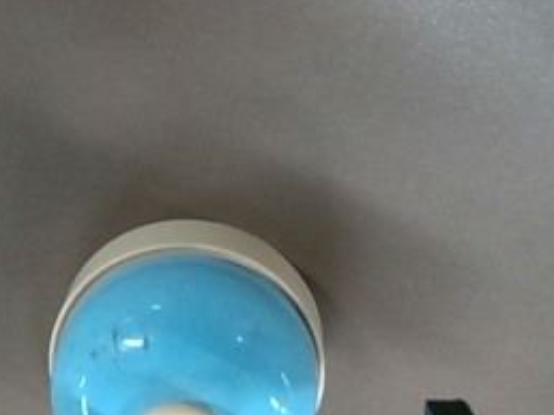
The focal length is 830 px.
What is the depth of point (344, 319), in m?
0.198
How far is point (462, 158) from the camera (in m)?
0.187
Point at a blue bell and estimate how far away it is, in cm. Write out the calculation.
Pixel: (187, 375)
Edge pixels: (50, 369), (325, 369)
Apparent size = 325 - 50 = 275 px
Real size ~ 5.9 cm
Depth = focal length * real size / apparent size = 830 * 5.9 / 275 = 17.8 cm
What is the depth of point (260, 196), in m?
0.191
